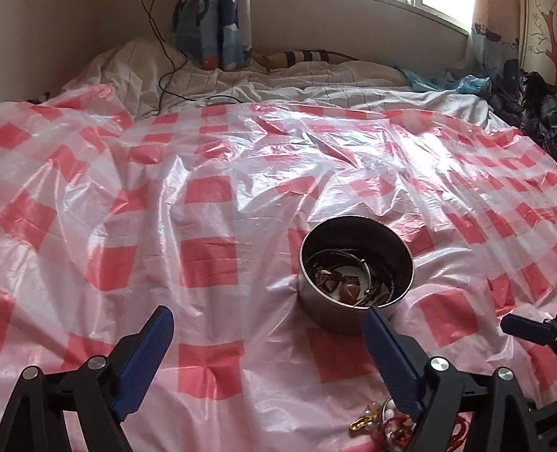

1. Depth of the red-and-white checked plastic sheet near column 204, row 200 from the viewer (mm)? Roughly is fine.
299
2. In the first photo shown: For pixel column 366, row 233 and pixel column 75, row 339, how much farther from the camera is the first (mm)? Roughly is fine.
80
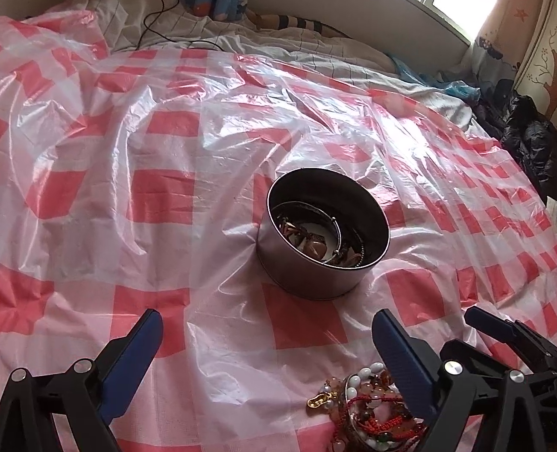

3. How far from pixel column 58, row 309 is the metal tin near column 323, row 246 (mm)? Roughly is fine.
197
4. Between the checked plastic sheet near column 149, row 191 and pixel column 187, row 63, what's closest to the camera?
checked plastic sheet near column 149, row 191
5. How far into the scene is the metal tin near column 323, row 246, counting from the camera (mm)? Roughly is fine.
204
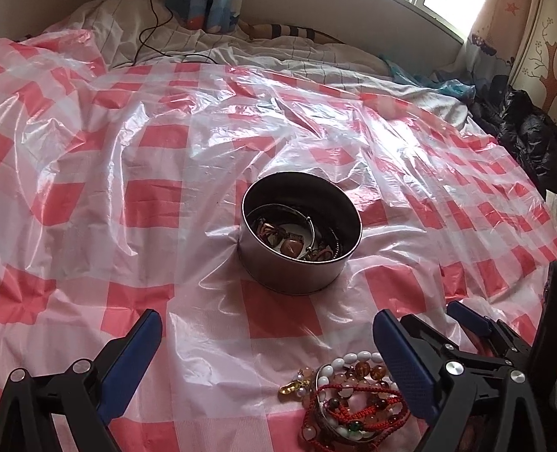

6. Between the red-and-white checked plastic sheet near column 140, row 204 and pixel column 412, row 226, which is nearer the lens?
red-and-white checked plastic sheet near column 140, row 204
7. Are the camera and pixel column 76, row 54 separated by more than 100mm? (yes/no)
Yes
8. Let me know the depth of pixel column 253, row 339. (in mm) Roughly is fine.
164
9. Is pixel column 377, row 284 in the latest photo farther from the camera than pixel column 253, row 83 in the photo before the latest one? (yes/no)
No
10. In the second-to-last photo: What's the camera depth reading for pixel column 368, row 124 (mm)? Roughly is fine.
432
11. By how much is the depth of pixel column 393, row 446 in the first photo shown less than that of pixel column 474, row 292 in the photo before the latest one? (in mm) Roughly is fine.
133
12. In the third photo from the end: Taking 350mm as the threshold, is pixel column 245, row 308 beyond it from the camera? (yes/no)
No
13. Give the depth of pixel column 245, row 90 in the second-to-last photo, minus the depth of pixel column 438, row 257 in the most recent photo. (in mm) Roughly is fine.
124
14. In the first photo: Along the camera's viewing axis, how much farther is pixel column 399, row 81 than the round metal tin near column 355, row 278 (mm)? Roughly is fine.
616
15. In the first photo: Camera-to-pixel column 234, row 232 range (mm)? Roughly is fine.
268
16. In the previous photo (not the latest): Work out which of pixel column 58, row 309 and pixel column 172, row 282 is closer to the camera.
pixel column 58, row 309
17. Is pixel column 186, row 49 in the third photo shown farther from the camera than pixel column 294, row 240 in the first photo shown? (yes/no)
Yes
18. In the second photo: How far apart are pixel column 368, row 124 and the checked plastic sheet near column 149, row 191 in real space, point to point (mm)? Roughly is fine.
389
